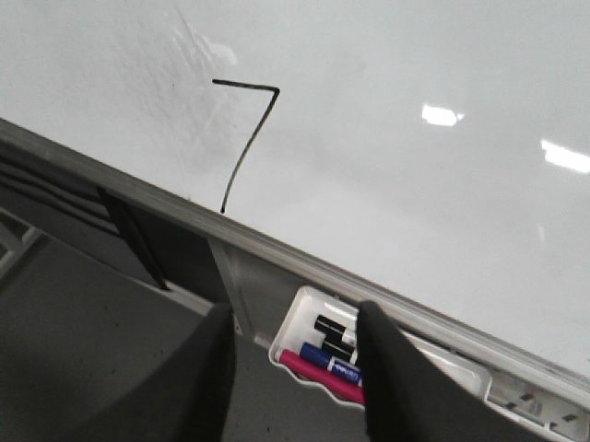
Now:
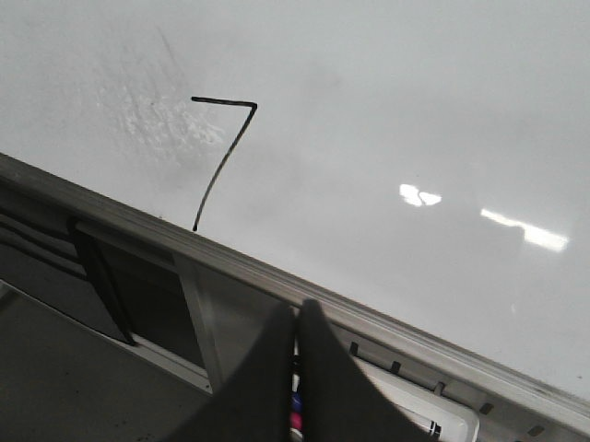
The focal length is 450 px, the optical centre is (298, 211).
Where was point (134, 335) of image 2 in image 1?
[167, 282]
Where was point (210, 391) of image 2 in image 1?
[240, 333]
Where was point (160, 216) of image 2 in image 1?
[188, 197]
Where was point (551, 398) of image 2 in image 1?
[562, 378]
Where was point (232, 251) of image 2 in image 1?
[259, 233]
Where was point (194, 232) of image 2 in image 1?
[223, 214]
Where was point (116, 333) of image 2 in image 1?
[150, 281]
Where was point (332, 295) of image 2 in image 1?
[355, 277]
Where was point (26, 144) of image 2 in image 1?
[52, 122]
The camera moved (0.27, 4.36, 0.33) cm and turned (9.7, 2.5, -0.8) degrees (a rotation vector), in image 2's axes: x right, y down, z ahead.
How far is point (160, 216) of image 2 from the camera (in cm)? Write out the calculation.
In image 1: (188, 197)
Lens distortion: small
With the camera's turn undone = (188, 197) rotated by (-9.7, -2.5, 0.8) degrees = (166, 272)
Parallax in y = 272 - 216 = 56 px
Pixels from centre = 272 - 211 = 61 px
Depth = (focal length * move down - pixels from centre * move ahead) / parallax = (450 * 4.36 - 61 * 0.33) / 56 = (1962 - 20.13) / 56 = 1941.87 / 56 = 34.7 cm
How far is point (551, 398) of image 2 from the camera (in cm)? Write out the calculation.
In image 1: (562, 378)
Lens distortion: small
With the camera's turn undone = (562, 378) rotated by (-9.7, -2.5, 0.8) degrees = (554, 470)
Parallax in y = 470 - 398 = 72 px
Pixels from centre = 470 - 211 = 259 px
Depth = (focal length * move down - pixels from centre * move ahead) / parallax = (450 * 4.36 - 259 * 0.33) / 72 = (1962 - 85.47) / 72 = 1876.53 / 72 = 26.1 cm
